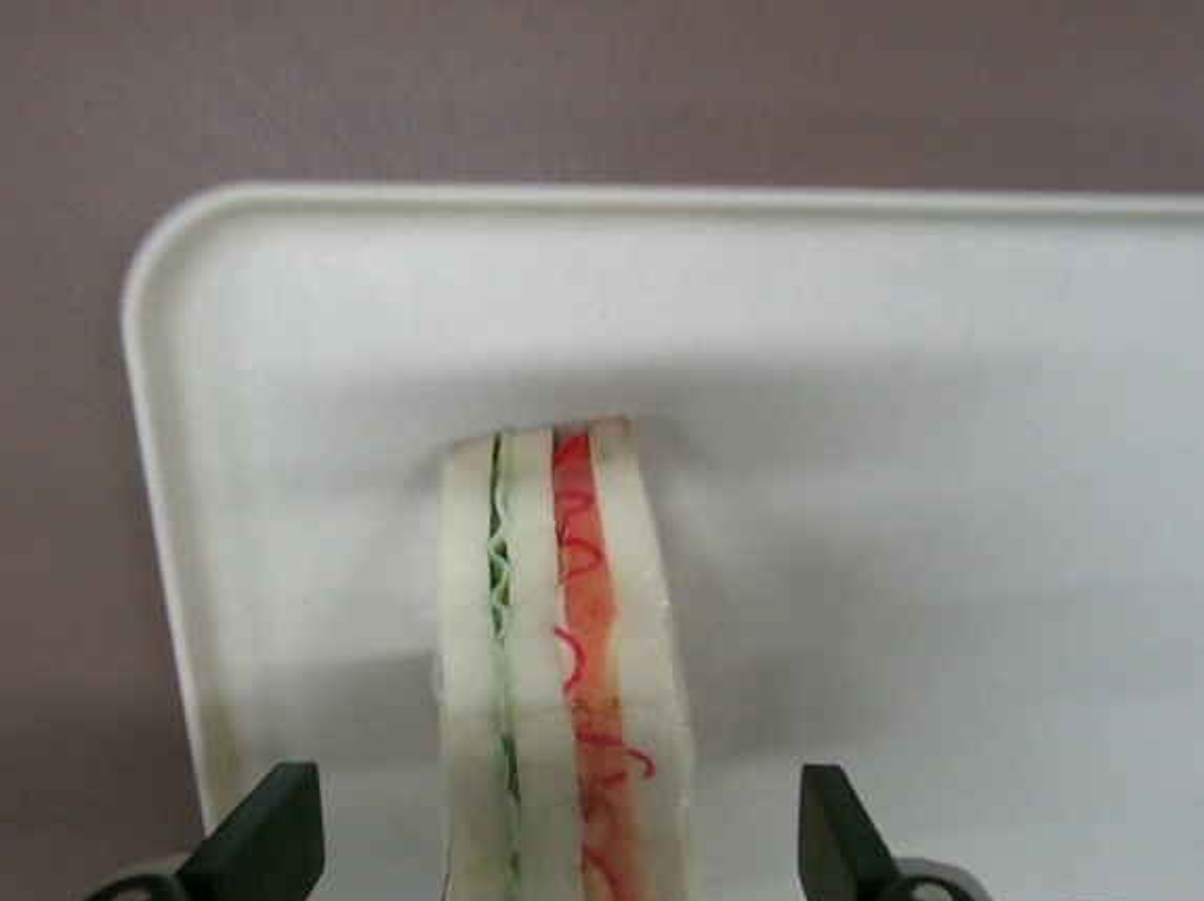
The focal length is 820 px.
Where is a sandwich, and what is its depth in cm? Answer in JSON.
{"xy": [564, 715], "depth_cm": 16.7}
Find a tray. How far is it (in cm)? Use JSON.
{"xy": [1001, 463], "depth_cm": 22.6}
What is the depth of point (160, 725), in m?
0.220
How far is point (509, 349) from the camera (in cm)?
20.1
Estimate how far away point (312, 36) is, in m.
0.180
